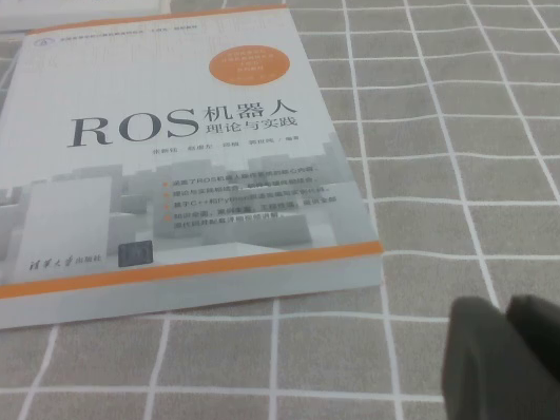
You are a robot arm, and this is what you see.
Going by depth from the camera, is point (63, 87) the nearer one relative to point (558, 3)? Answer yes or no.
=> yes
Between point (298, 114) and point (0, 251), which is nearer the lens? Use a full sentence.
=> Between point (0, 251) and point (298, 114), the one that comes first in depth is point (0, 251).
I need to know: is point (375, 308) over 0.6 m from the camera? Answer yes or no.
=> no
